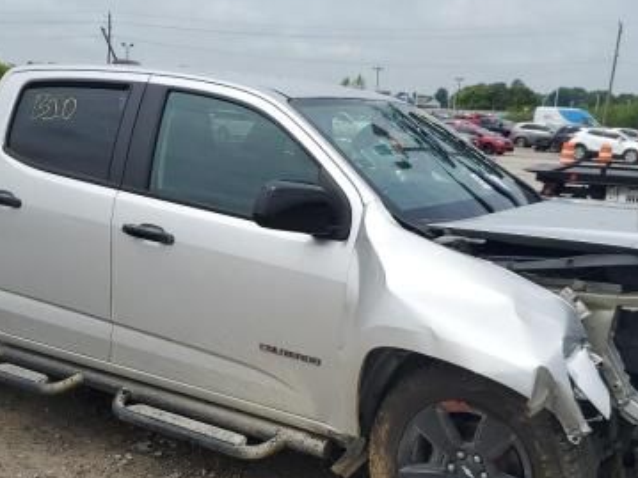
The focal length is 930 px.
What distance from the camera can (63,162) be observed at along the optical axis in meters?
4.25

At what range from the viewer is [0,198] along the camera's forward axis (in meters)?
4.29

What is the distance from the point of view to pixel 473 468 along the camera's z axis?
329 cm

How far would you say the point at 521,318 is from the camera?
3.06 meters

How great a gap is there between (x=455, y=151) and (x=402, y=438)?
1.66m

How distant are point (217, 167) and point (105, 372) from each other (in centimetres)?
111

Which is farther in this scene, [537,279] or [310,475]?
[310,475]

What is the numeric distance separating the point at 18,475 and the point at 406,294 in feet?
6.67

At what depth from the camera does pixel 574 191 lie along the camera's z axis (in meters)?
12.5

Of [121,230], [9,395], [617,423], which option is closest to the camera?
[617,423]

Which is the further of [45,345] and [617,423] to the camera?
[45,345]

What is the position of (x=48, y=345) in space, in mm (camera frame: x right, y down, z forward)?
(-1276, 503, 4340)

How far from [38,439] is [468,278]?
8.06ft

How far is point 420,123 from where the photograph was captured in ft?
15.2

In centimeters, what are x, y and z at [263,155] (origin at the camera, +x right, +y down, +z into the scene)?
(-22, -34, 381)

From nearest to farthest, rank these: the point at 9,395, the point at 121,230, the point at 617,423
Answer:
the point at 617,423
the point at 121,230
the point at 9,395

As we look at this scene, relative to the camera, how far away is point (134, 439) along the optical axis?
4.56 m

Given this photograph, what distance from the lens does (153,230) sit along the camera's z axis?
3.85 m

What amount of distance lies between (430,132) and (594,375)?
1.91 m

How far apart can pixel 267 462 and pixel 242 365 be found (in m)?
0.89

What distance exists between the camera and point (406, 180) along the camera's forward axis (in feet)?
12.7

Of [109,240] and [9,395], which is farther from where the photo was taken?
[9,395]

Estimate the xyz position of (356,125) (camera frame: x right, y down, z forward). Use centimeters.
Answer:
(16, -48, 403)
